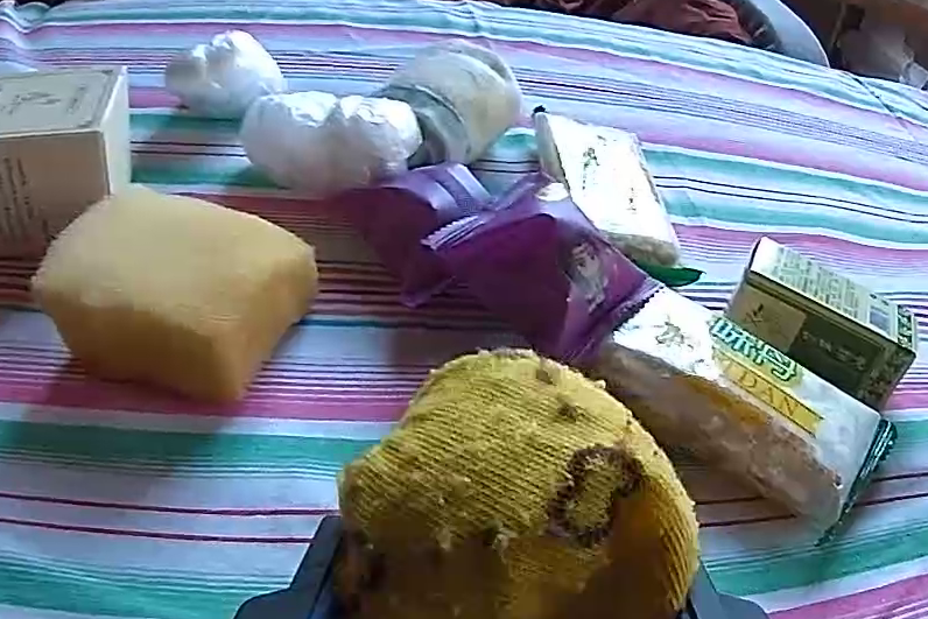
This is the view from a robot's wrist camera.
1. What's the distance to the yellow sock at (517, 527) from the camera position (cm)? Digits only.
8.9
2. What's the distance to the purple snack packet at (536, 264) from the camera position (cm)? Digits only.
20.9
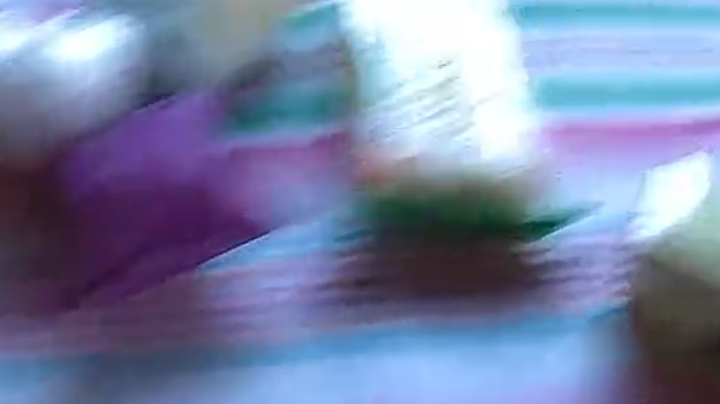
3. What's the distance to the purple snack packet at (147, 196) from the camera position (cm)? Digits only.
17.5
